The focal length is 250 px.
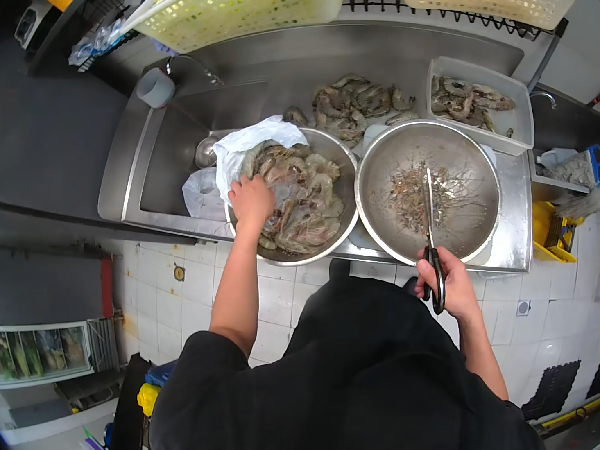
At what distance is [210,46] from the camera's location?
0.756 metres

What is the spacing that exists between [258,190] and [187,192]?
69.7 centimetres

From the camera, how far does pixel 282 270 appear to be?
157.1 centimetres

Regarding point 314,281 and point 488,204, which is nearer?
point 488,204

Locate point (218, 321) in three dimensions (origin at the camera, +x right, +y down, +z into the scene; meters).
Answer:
(-0.146, 0.170, 0.405)

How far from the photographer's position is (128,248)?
6.739 feet

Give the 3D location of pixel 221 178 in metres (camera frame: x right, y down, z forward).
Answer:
(-0.195, -0.113, 0.594)

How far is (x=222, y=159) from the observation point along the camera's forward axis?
1.938 ft

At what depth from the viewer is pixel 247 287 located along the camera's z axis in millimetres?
458

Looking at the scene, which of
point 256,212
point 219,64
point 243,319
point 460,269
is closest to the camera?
point 460,269

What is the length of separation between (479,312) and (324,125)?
0.623 metres

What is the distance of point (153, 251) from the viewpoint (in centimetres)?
191.4

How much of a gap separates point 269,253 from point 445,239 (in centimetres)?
43.5

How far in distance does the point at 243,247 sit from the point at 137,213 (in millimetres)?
720

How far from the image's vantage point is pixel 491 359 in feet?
0.964

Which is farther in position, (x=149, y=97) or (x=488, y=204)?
(x=149, y=97)

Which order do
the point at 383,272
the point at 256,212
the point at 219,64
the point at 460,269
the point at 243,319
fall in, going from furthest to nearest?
the point at 383,272 > the point at 219,64 > the point at 256,212 > the point at 243,319 > the point at 460,269

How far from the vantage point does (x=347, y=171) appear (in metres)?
0.608

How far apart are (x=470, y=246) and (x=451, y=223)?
125mm

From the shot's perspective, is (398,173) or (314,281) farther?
(314,281)

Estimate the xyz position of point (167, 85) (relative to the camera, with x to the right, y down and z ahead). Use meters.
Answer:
(-0.588, -0.589, 0.855)

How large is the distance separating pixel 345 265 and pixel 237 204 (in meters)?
1.021

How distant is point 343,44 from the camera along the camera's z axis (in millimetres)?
939
